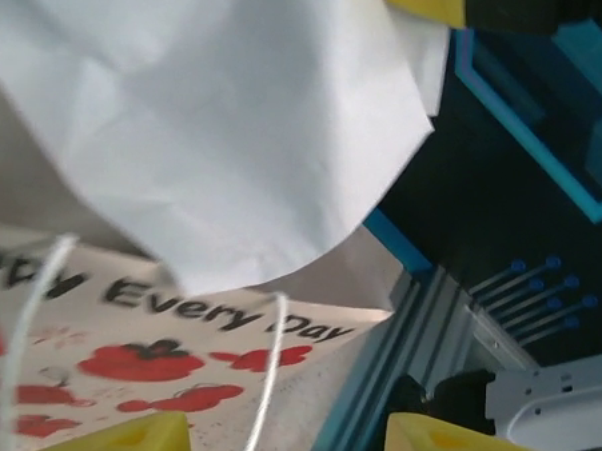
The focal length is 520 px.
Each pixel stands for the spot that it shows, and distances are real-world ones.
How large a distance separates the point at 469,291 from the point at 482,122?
25.3 cm

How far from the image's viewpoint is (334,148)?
0.637 feet

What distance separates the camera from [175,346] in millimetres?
223

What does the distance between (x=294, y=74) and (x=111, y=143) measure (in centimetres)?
7.8

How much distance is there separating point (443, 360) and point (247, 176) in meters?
0.526

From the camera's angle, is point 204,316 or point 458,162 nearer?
point 204,316

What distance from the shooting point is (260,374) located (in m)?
0.273

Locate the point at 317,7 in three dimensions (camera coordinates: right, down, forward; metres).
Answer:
(0.005, -0.076, 0.183)

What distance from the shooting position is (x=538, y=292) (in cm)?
71.2

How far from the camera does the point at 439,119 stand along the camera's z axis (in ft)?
2.151

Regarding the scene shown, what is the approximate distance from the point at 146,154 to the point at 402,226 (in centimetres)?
58.3

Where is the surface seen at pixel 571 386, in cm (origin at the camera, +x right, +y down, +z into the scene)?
(19.8, 11.7, 38.0)

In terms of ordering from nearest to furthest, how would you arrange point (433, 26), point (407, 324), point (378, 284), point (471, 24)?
1. point (471, 24)
2. point (433, 26)
3. point (378, 284)
4. point (407, 324)

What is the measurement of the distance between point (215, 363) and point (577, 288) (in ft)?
1.960

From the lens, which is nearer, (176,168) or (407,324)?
(176,168)

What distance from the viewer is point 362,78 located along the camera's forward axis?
0.198 meters

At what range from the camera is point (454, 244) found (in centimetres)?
73.0

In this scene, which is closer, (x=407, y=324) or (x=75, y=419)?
(x=75, y=419)

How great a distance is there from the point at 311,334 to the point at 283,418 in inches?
11.00

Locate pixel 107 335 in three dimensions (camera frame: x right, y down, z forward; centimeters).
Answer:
(-7.9, 4.5, 20.6)

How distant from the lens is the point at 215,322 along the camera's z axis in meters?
0.209

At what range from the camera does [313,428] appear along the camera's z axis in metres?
0.490

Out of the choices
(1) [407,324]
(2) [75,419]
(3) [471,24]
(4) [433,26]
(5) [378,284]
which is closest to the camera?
(3) [471,24]
